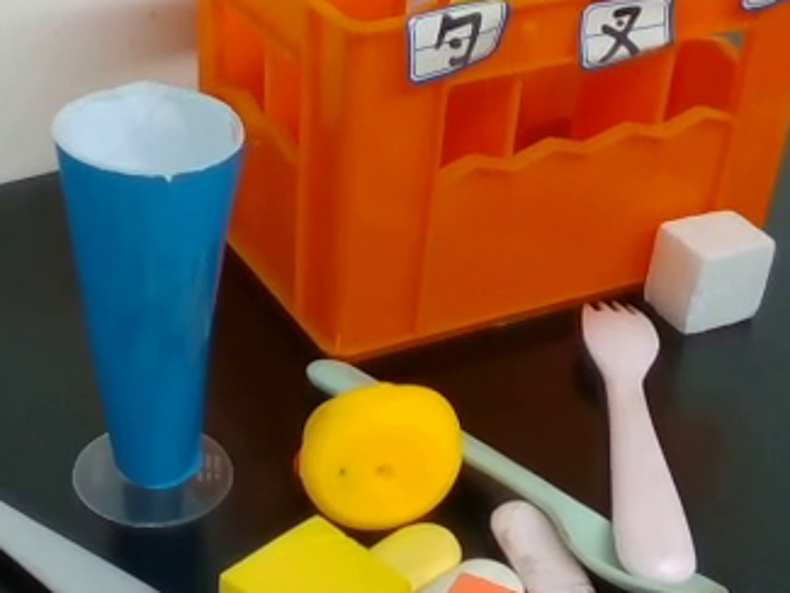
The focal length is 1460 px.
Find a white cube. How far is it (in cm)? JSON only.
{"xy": [711, 266], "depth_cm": 53.5}
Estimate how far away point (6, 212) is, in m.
0.628
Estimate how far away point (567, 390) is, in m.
0.525
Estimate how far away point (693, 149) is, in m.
0.546
